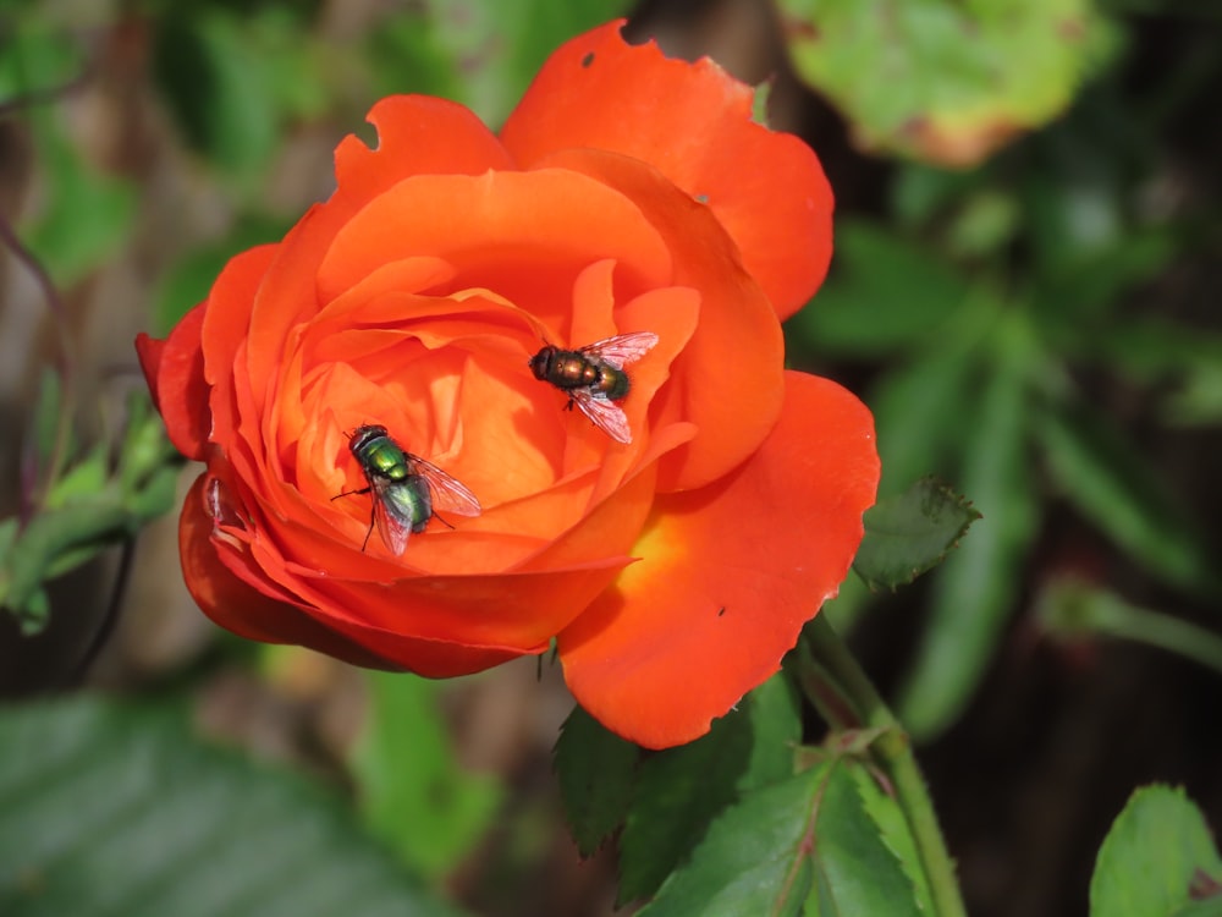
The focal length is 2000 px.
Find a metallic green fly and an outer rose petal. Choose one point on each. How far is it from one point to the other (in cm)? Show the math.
Metallic green fly: at (403, 488), depth ~ 13.2 cm
Outer rose petal: at (728, 574), depth ~ 12.8 cm
Difference in the image plane ~ 2.2 cm
Depth difference = 13.2 - 12.8 = 0.4 cm
Straight-line distance = sqrt(difference in the image plane**2 + depth difference**2) = sqrt(2.2**2 + 0.4**2) = 2.2 cm
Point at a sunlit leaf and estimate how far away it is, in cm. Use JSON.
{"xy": [714, 790], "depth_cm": 14.2}
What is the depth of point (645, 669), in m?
0.124
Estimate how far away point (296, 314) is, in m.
0.129
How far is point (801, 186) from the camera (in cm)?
13.3
